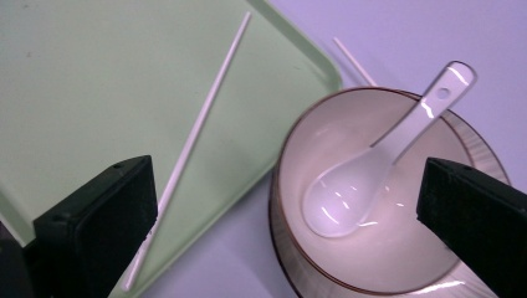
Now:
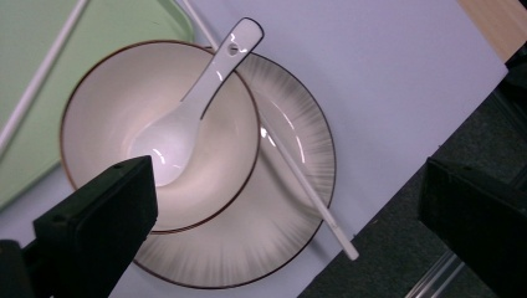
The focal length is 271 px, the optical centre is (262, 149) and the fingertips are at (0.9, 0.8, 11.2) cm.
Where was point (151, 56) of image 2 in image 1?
[347, 103]
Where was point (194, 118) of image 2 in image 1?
[385, 164]
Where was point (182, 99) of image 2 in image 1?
[372, 145]
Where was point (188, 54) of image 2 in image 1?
[384, 98]
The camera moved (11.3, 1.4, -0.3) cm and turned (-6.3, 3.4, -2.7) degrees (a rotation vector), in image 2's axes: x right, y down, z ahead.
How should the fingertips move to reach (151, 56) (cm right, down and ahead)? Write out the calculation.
Match in image 1: (347, 103)
Lens distortion: small
With the camera's turn undone = (347, 103) rotated by (6.3, -3.4, 2.7) degrees = (334, 76)
Shift in x = 334 - 151 = 183 px
Pixels from centre = 334 - 262 = 72 px
Depth = (focal length * move right - pixels from centre * move ahead) / shift = (271 * 11.3 - 72 * (-0.3)) / 183 = (3062.3 - (-21.6)) / 183 = 3083.9 / 183 = 16.9 cm
Right of the camera = (x - centre x) * depth / focal length = (151 - 262) * 16.9 / 271 = -6.9 cm
Down from the camera = (y - centre y) * depth / focal length = (56 - 149) * 16.9 / 271 = -5.8 cm
Offset = (right, down, depth) - fingertips = (-6.9, -5.8, 16.9) - (0.9, 0.8, 11.2) = (-7.8, -6.6, 5.7) cm
Between the fingers? no
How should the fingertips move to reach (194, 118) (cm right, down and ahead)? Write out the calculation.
Match in image 1: (385, 164)
Lens distortion: small
With the camera's turn undone = (385, 164) rotated by (6.3, -3.4, 2.7) degrees = (366, 139)
Shift in x = 366 - 194 = 172 px
Pixels from centre = 366 - 262 = 104 px
Depth = (focal length * move right - pixels from centre * move ahead) / shift = (271 * 11.3 - 104 * (-0.3)) / 172 = (3062.3 - (-31.2)) / 172 = 3093.5 / 172 = 18.0 cm
Right of the camera = (x - centre x) * depth / focal length = (194 - 262) * 18.0 / 271 = -4.5 cm
Down from the camera = (y - centre y) * depth / focal length = (118 - 149) * 18.0 / 271 = -2.1 cm
Offset = (right, down, depth) - fingertips = (-4.5, -2.1, 18.0) - (0.9, 0.8, 11.2) = (-5.4, -2.9, 6.8) cm
Between the fingers? no
